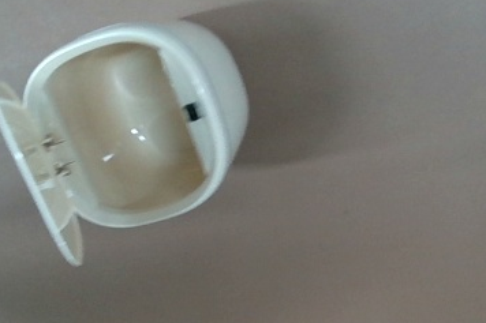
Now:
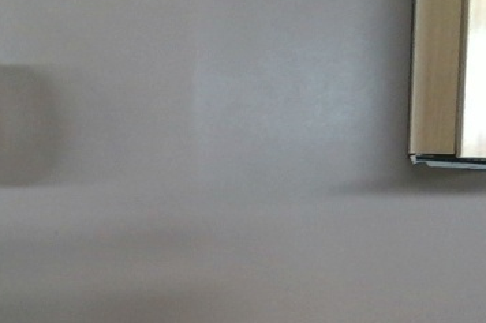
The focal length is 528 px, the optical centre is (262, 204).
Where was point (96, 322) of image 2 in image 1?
[408, 304]
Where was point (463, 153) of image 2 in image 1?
out of view
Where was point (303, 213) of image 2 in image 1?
out of view
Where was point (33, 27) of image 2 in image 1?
out of view
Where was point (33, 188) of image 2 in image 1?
[311, 160]
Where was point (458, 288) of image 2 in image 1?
out of view
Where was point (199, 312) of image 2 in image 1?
out of view
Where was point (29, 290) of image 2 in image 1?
[322, 279]
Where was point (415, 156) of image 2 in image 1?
out of view
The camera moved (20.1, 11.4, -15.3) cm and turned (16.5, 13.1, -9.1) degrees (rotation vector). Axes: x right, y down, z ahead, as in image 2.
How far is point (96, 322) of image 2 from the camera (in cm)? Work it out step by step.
Match in image 1: (408, 304)
Lens distortion: small
With the camera's turn undone = (408, 304) rotated by (-16.5, -13.1, 9.1) degrees = (261, 484)
Parallax in x = 261 - 96 = 165 px
Pixels from centre = 261 - 262 = -1 px
Depth = (focal length · move right - pixels from centre · move ahead) / parallax = (528 · 20.1 - (-1) · (-15.3)) / 165 = (10612.8 - 15.3) / 165 = 10597.5 / 165 = 64.2 cm
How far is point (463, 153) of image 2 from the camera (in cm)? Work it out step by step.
Match in image 1: out of view, so can't triangulate
Depth by eye ≈ 47.1 cm
